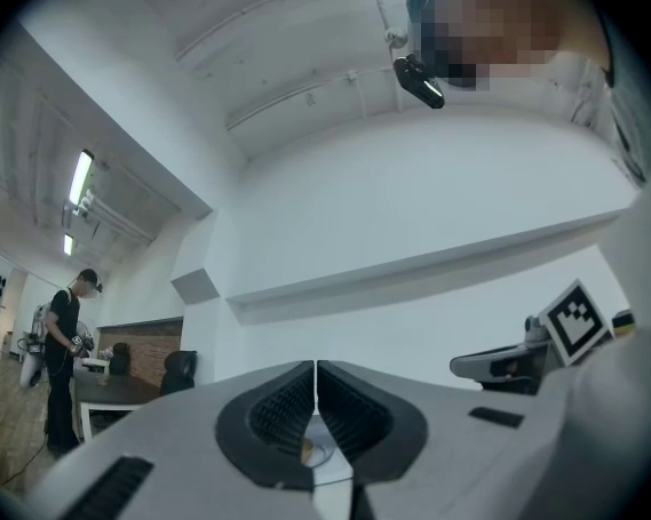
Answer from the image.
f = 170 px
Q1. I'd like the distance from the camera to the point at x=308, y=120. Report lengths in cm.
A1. About 145.5 cm

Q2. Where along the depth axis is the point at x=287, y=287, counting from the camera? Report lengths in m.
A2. About 0.871 m

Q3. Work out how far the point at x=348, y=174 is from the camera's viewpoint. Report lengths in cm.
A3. About 109.4 cm

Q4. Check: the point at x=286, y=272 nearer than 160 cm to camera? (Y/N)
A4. Y

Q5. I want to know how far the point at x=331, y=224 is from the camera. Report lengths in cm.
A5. About 93.2 cm

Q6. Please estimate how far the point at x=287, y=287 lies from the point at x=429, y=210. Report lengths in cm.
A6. About 82.2 cm

